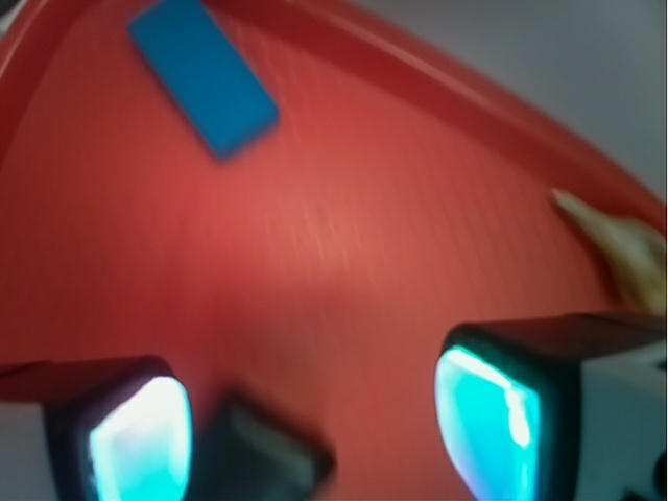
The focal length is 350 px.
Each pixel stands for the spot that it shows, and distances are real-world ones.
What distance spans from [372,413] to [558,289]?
10.7 centimetres

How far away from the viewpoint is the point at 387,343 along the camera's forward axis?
0.488ft

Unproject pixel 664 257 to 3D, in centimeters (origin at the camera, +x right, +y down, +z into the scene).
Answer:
(16.7, 0.1, 14.8)

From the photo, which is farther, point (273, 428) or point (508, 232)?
point (508, 232)

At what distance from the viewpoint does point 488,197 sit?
156mm

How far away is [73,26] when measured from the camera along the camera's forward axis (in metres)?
0.13

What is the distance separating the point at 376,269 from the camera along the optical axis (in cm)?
14.8

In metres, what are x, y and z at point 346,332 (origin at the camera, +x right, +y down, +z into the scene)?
(0.012, 0.033, 0.147)

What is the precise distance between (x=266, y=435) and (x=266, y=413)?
0.047 ft

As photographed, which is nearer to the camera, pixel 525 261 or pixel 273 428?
pixel 273 428

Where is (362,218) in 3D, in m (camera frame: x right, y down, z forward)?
(0.019, -0.016, 0.148)

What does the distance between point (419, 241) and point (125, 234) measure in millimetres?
123

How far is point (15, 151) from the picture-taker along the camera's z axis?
0.13 metres

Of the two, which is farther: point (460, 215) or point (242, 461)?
point (460, 215)

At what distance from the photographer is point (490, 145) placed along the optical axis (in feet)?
0.51

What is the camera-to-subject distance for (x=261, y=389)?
0.14 meters

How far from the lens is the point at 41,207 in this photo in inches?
5.21

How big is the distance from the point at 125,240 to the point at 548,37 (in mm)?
224

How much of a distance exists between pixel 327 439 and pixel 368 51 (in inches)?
6.49

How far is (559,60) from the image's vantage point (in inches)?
6.41

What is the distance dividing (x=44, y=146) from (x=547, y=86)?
23.1 centimetres
